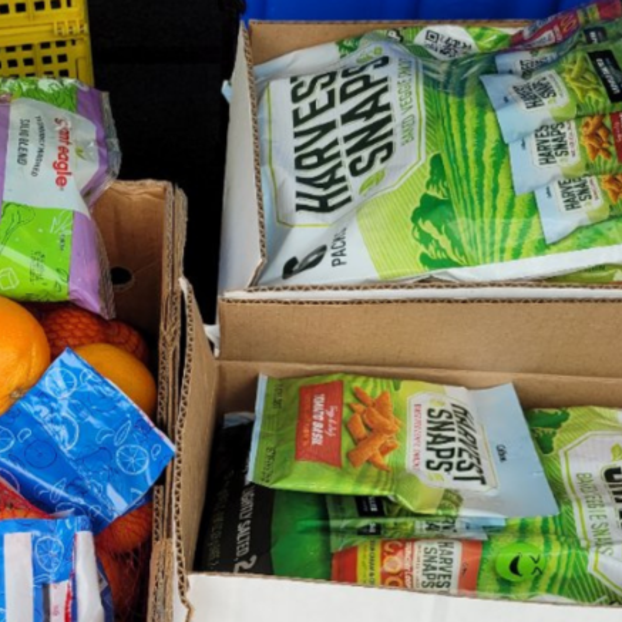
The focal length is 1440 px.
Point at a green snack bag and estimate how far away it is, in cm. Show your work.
Location: (399, 446)
Edges: (255, 422), (538, 466)
Span in the image = √((538 − 255)² + (466 − 422)²) = 286 px
Real span ≈ 18.6 cm
Depth = focal length × real span / span in the image = 1440 × 18.6 / 286 = 93.7 cm
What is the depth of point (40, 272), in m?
0.98
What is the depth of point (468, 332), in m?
0.95
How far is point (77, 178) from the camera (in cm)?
100.2
